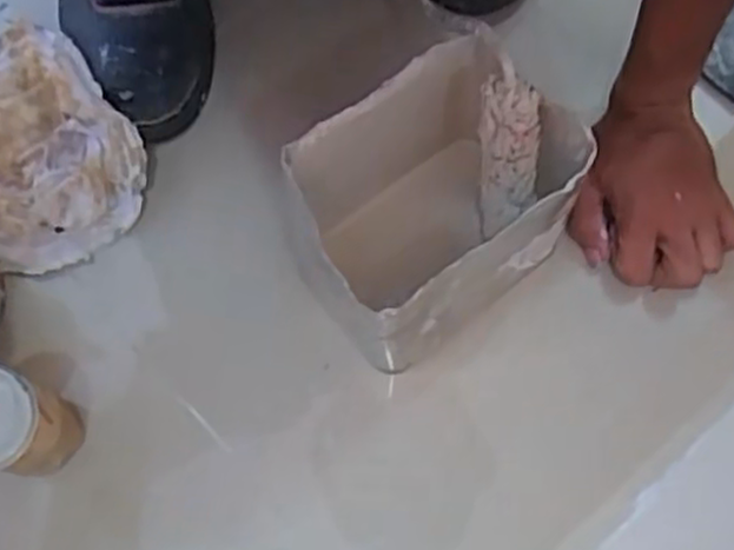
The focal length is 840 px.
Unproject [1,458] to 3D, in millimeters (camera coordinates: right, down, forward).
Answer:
(-200, 102, 457)

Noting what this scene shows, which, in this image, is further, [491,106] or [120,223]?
[120,223]

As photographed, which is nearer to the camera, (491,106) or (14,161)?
(491,106)

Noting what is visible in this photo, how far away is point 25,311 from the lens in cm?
58.3

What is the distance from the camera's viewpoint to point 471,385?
0.56 metres

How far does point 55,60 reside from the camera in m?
0.58

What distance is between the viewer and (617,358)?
0.56 m

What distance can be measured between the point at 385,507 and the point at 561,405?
0.14 m

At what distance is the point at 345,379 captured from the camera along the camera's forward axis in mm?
555

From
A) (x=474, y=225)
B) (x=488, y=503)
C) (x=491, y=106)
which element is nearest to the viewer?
(x=491, y=106)

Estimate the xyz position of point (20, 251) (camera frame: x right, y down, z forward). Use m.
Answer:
(-0.239, -0.015, 0.587)

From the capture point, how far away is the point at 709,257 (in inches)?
21.20

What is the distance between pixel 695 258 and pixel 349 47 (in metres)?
0.30

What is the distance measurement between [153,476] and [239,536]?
0.07m

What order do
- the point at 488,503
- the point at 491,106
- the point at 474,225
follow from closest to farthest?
the point at 491,106, the point at 488,503, the point at 474,225

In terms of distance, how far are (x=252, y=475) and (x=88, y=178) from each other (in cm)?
22.8

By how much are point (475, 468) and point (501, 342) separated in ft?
0.29

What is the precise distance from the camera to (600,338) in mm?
567

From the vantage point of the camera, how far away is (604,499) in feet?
1.71

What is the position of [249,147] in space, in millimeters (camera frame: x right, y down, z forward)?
(-84, -89, 609)

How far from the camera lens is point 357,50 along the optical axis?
25.86 inches

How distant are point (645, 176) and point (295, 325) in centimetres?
25.1
